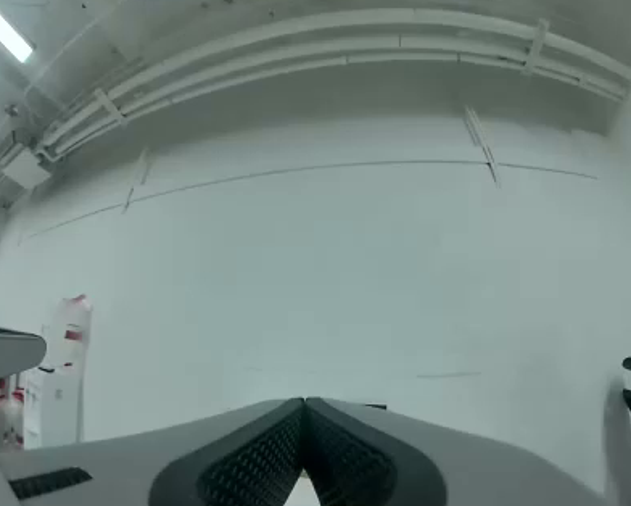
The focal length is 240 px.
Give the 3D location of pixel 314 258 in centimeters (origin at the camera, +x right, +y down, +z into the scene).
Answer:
(-0.4, 2.6, 113.5)

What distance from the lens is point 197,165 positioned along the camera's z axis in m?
1.614

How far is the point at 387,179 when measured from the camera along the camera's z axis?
4.115 ft

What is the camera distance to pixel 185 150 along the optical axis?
5.690ft

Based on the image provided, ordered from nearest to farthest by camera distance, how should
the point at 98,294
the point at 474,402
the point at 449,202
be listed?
the point at 474,402, the point at 449,202, the point at 98,294

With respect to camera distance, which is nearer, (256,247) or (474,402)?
(474,402)

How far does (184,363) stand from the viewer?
40.40 inches

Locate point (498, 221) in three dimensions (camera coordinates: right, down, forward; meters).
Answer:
(0.895, -0.170, 1.047)

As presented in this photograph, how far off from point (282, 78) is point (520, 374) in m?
2.594

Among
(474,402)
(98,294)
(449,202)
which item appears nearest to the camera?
(474,402)

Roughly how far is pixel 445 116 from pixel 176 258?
1.886m

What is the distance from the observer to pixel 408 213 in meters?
1.148

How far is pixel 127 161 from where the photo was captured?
6.265 feet

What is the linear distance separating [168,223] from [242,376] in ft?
3.536

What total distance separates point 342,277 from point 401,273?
0.262 m

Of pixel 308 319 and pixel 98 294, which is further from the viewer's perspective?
pixel 98 294

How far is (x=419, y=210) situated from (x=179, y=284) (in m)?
1.306

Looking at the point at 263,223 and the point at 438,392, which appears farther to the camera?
the point at 263,223

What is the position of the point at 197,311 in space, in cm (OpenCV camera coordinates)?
(-59.6, 28.9, 113.1)

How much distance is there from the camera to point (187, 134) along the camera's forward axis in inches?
72.41

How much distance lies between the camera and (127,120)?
1.576 metres

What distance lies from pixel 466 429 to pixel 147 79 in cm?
266.6

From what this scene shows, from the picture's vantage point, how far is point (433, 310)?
0.939 meters
